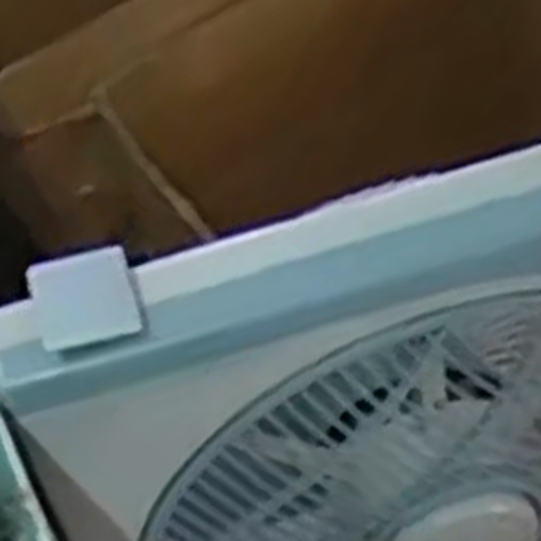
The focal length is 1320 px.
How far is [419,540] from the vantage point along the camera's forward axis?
65.1cm

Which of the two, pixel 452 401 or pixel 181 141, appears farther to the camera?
pixel 181 141

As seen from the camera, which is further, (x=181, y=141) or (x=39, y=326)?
(x=181, y=141)

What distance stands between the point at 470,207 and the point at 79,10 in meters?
1.06

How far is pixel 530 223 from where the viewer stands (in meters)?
0.55

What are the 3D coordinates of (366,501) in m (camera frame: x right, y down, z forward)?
(0.046, 0.110, 0.628)

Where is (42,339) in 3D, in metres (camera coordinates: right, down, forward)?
(-0.090, 0.027, 0.525)

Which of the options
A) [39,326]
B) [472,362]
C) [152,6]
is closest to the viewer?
[39,326]

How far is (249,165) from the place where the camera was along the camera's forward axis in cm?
103.7

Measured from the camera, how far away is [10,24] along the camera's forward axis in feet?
5.06

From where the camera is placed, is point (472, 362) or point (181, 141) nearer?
point (472, 362)

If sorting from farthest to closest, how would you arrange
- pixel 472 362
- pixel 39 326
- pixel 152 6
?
pixel 152 6, pixel 472 362, pixel 39 326

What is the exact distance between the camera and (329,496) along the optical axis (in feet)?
2.04

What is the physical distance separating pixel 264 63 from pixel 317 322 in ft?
1.40

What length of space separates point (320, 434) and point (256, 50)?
0.41m

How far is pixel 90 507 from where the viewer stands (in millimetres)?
599

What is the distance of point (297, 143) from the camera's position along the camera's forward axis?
1.01m

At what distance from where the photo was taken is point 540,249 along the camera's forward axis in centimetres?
55.5

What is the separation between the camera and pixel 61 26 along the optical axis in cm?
154.2

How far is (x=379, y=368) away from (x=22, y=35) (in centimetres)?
108.1

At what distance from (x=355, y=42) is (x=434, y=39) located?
143mm

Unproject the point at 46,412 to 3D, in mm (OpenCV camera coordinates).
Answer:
(-93, 59, 546)

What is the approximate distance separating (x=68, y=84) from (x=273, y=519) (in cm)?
48.9
